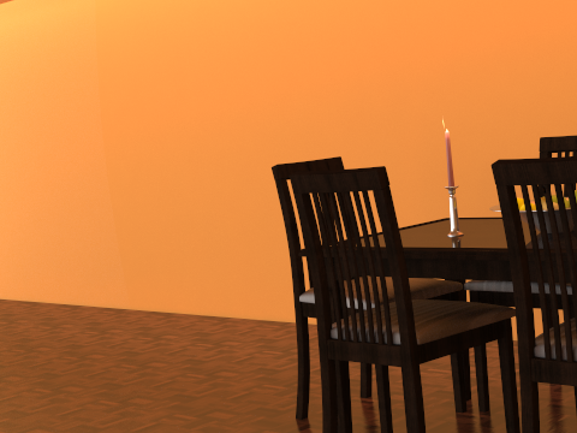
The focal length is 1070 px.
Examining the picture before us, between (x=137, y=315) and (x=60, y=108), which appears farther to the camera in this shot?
(x=60, y=108)

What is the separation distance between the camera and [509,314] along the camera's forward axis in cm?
272

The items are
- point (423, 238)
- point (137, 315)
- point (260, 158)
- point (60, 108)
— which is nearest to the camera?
point (423, 238)

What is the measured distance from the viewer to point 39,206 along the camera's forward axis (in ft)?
20.9

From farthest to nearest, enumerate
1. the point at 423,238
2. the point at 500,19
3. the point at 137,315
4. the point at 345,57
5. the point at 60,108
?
the point at 60,108 → the point at 137,315 → the point at 345,57 → the point at 500,19 → the point at 423,238

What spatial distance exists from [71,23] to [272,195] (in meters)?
1.76

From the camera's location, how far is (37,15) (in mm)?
6142

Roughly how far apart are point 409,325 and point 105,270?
375 centimetres

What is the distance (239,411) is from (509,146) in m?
1.48

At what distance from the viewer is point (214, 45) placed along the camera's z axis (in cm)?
516

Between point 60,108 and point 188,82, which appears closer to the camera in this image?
point 188,82

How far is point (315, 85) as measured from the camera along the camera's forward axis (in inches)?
187

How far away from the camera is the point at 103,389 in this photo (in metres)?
4.01

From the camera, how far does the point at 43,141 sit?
246 inches

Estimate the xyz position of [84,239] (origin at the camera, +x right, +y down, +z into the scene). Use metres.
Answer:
(-1.17, 0.13, 6.10)

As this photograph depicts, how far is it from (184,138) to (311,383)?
77.4 inches

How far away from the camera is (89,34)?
583 cm

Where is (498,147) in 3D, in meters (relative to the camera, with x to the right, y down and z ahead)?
(0.81, -0.27, 4.14)

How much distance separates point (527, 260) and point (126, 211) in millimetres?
3801

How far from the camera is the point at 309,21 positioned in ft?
15.5

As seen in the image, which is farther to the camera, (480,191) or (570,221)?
(480,191)

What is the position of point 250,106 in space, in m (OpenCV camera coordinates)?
(-0.18, -0.52, 5.04)

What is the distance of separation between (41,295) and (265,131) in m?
2.23
